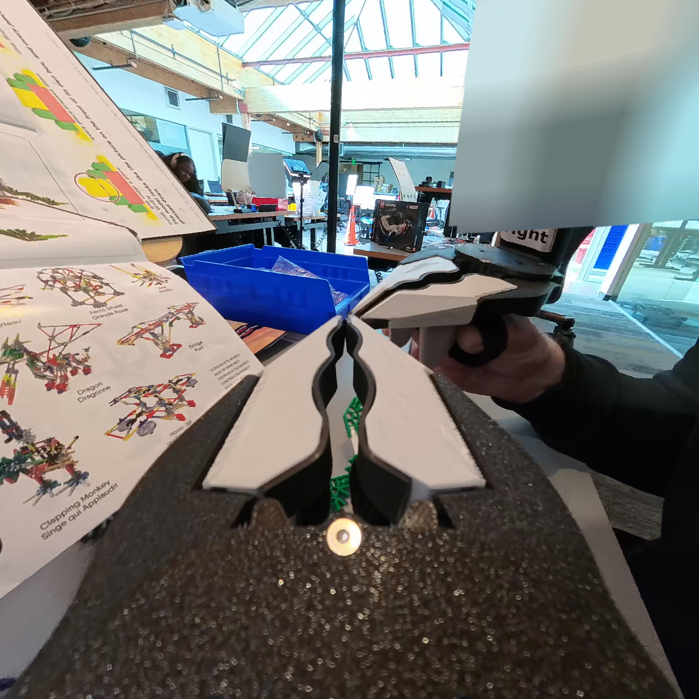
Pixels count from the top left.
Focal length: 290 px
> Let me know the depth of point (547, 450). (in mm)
Roughly 299 mm from the viewpoint.
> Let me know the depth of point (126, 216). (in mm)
Roughly 259 mm from the viewpoint.
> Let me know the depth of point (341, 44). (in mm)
Roughly 1188 mm from the viewpoint.
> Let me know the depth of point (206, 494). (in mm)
Roughly 62 mm from the viewpoint.
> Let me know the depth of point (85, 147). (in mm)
Roughly 262 mm from the viewpoint.
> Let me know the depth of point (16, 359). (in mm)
Roughly 135 mm from the viewpoint.
